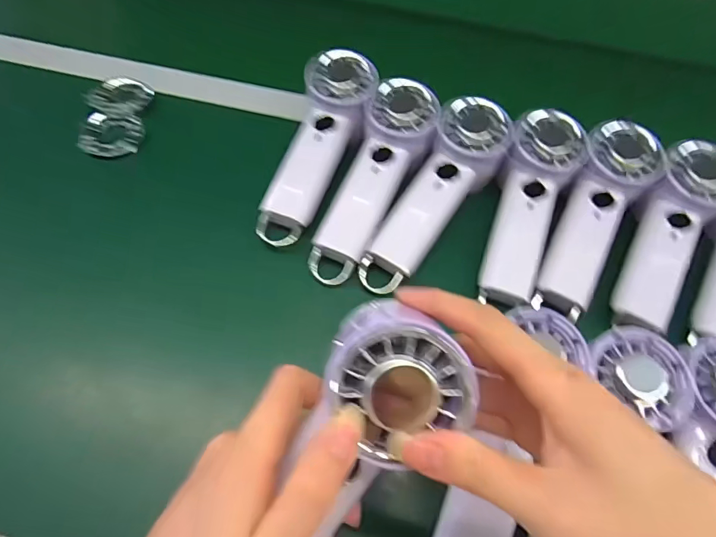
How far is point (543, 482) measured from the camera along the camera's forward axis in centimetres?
16.3

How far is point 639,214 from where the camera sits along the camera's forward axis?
1.270ft

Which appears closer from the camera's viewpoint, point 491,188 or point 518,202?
point 518,202

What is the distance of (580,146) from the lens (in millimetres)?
379

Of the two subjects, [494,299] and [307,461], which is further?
[494,299]

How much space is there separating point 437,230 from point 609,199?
0.150 metres

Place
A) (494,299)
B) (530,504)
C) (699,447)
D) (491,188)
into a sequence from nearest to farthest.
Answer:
1. (530,504)
2. (699,447)
3. (494,299)
4. (491,188)

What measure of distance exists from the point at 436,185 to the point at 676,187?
0.202 m

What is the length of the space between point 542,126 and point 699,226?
0.497 ft

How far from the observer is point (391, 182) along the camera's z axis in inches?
15.39

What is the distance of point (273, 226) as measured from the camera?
38.2 cm

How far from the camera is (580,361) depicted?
0.943ft

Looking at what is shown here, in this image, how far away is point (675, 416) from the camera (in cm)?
27.5

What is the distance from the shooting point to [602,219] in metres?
0.375

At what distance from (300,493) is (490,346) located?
97 mm

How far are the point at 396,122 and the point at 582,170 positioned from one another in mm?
166

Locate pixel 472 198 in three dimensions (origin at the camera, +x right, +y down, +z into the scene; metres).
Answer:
(0.112, -0.068, 0.435)

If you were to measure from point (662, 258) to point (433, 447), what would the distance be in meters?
0.301

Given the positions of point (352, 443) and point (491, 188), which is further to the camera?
point (491, 188)

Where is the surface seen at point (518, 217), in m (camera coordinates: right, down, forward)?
(0.135, -0.043, 0.378)

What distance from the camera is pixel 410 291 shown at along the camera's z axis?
0.714 feet

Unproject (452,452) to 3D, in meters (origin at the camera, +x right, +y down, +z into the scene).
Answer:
(0.037, 0.072, 0.176)

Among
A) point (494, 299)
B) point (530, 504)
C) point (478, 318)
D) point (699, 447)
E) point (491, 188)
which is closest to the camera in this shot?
point (530, 504)
